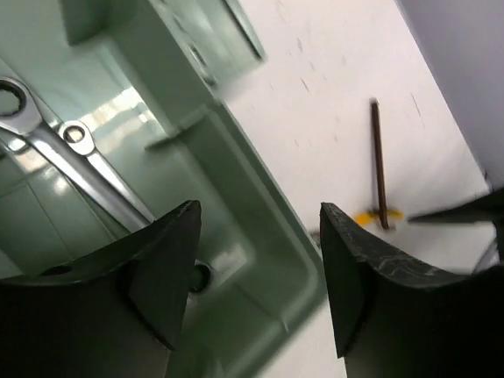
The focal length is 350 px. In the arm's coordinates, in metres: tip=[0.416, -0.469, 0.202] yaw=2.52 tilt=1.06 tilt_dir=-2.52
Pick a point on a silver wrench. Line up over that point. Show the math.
Silver wrench: at (24, 121)
Spot straight below the gripper: (168, 204)
Gap right in the picture ≈ -0.107 m
Gap up in the picture ≈ 0.062 m
Picture right, in the arm's axes = (cos(yaw), sin(yaw)) = (cos(2.52), sin(2.52)) = (-0.813, 0.582)
Picture up, in the arm's axes = (-sin(yaw), cos(yaw)) = (-0.582, -0.813)
Move = gap right · picture right + gap up · picture up = -0.107 · (-0.813, 0.582) + 0.062 · (-0.582, -0.813) = (0.051, -0.113) m
Target = tip + move = (0.416, -0.469) + (0.051, -0.113) = (0.467, -0.582) m
Length of the move = √(0.051² + (-0.113)²) = 0.124 m
Lined up before the move (within 0.02 m)? 0.124 ≥ 0.02, so no
